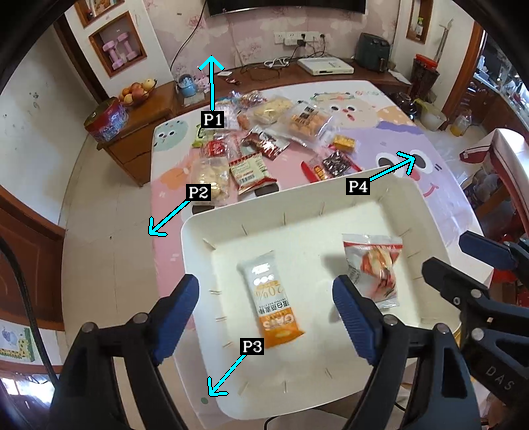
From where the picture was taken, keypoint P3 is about 21.5 centimeters away.
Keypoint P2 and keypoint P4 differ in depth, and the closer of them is keypoint P4.
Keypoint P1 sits 99.1 centimeters from the camera.
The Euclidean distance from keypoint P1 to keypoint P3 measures 159.7 centimeters.
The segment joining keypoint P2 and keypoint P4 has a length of 124.6 centimeters.
